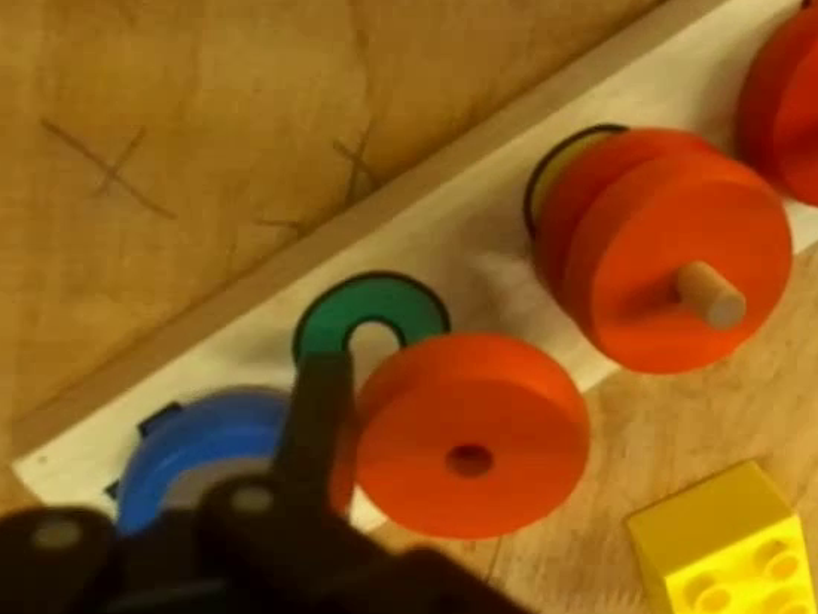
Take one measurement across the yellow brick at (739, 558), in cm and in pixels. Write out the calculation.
Physical size ≈ 3.4 cm
Opposite edges: (645, 587), (803, 540)
Size in pixels = √((803 − 645)² + (587 − 540)²) = 165 px
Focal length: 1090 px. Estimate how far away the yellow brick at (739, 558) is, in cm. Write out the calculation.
Depth = focal length × physical size / size in pixels = 1090 × 3.4 / 165 = 22.5 cm
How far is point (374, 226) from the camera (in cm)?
17.4
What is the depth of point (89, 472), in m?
0.18
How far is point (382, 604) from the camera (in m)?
0.09
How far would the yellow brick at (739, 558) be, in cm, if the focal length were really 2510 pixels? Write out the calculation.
Depth = focal length × physical size / size in pixels = 2510 × 3.4 / 165 = 51.7 cm
